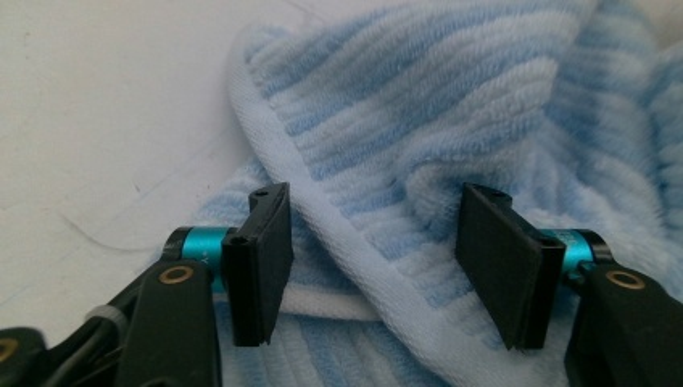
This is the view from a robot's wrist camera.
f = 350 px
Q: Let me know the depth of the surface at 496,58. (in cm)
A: 8.9 cm.
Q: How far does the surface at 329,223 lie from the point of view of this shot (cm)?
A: 9.6 cm.
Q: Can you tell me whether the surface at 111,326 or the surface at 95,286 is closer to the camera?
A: The surface at 111,326.
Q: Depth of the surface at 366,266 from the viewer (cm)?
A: 9.0 cm.
